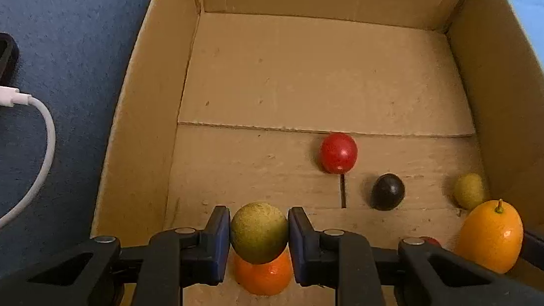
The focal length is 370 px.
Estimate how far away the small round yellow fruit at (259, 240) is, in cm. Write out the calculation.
Real size ≈ 2.3 cm
Opposite edges: (259, 202), (259, 264)
Size in pixels = 264 − 202 = 62 px
Distance from the camera = focal length × real size / size in pixels = 370 × 2.3 / 62 = 13.7 cm
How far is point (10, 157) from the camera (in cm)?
15.8
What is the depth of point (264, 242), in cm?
12.7
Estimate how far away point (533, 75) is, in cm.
21.9
